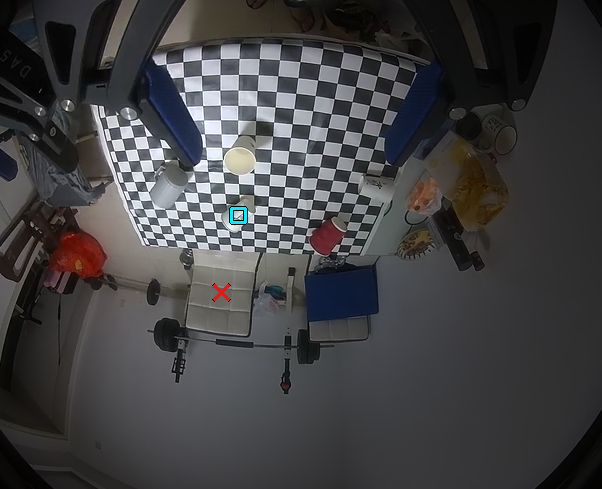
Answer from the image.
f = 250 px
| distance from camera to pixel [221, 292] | 140.8 cm. |
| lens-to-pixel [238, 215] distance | 67.8 cm. |
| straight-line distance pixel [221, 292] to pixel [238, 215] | 87.3 cm. |
